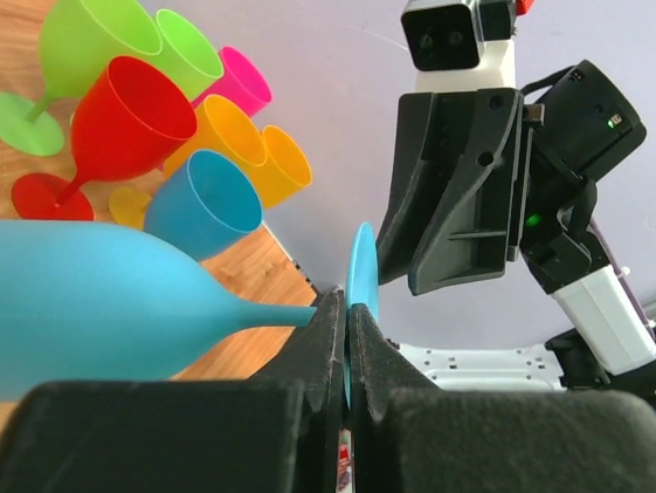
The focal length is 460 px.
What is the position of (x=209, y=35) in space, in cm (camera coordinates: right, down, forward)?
(-19.0, -33.9, 74.5)

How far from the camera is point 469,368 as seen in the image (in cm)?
49.8

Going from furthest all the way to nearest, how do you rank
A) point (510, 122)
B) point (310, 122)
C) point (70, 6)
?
point (310, 122) → point (70, 6) → point (510, 122)

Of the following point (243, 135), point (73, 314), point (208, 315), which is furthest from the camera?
point (243, 135)

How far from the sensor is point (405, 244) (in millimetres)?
226

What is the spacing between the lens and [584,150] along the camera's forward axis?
0.963 feet

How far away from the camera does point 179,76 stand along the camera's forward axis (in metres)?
0.466

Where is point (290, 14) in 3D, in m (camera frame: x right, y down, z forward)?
(-0.057, -0.354, 0.702)

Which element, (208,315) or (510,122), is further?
(510,122)

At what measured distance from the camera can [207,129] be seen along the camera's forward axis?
17.16 inches

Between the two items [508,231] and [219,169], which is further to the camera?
[219,169]

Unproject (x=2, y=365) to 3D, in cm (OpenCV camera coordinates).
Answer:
(-10.7, 4.0, 15.4)

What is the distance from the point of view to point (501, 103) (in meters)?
0.233

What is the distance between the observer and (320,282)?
0.852m

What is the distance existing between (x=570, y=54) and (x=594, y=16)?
0.171 feet

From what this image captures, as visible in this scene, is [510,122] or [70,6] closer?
[510,122]

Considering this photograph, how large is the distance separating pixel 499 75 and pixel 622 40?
0.487 meters

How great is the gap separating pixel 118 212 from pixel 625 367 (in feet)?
1.856

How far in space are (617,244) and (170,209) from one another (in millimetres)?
663

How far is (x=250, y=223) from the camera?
41.9 cm

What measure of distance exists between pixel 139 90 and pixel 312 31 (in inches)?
15.00

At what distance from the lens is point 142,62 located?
39.1 cm

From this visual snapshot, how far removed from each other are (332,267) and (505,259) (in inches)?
23.50
